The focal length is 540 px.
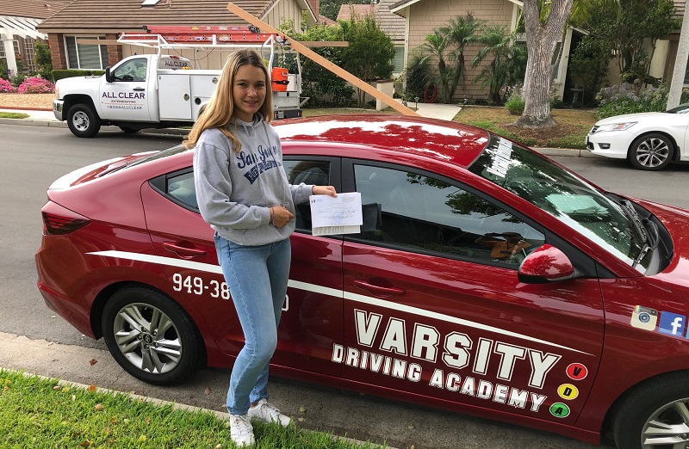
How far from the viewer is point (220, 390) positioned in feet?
10.8

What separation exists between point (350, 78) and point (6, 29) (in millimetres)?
22058

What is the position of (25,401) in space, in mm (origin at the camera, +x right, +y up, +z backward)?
(-1727, -958, -2916)

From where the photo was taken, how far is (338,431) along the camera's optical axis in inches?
115

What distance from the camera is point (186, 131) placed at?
538 inches

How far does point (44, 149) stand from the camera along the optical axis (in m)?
11.2

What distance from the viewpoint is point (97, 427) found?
2734 millimetres

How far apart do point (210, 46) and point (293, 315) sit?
1109 centimetres

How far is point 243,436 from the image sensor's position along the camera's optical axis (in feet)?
8.62

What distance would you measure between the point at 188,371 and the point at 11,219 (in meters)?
4.62

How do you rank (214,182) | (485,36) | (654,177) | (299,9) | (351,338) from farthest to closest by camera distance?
(299,9)
(485,36)
(654,177)
(351,338)
(214,182)

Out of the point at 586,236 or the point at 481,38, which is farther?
the point at 481,38

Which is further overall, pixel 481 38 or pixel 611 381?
pixel 481 38

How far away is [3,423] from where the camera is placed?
2727mm

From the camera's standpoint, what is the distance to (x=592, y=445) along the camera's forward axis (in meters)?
2.83

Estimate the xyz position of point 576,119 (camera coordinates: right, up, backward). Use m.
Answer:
(6.45, 2.93, -14.98)

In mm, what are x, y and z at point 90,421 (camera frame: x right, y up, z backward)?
(-1311, -1018, -2775)

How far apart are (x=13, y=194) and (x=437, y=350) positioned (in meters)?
7.21

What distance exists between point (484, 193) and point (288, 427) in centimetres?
154

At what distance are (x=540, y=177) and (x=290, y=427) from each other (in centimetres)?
191

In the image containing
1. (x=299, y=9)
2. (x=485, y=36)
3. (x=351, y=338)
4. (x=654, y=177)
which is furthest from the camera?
(x=299, y=9)

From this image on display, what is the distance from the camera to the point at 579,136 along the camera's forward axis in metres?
11.9

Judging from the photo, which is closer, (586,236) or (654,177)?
(586,236)
